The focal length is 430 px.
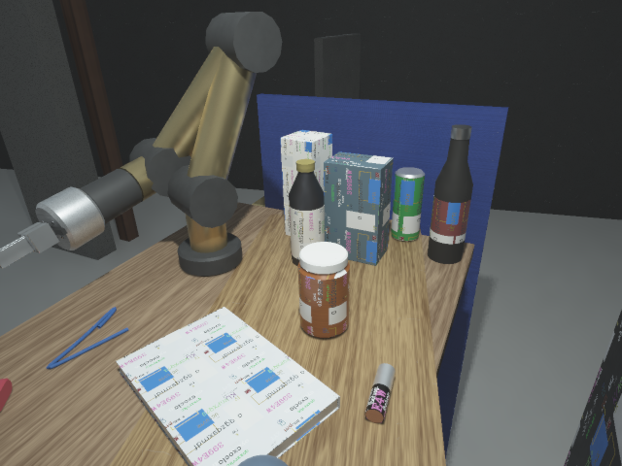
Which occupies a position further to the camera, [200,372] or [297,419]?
[200,372]

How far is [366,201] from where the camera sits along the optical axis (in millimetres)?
700

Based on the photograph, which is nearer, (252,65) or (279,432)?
(279,432)

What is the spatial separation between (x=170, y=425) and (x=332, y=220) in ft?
1.369

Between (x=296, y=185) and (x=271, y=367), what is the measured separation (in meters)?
0.299

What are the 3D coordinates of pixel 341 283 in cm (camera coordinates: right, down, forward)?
(3.9, 6.5, 54.4)

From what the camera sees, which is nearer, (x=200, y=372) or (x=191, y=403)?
(x=191, y=403)

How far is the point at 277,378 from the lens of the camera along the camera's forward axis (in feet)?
1.620

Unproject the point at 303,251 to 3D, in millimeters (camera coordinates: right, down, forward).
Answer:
(-9, 25, 556)

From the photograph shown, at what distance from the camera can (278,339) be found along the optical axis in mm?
581

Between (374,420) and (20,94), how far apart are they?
2.539m

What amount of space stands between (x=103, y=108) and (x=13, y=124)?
1.590 feet

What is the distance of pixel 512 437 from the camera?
56.21 inches

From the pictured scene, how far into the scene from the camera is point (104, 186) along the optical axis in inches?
25.54

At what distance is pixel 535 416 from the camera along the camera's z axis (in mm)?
1501

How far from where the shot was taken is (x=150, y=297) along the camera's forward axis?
67.6cm

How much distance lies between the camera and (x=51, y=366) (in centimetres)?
53.9
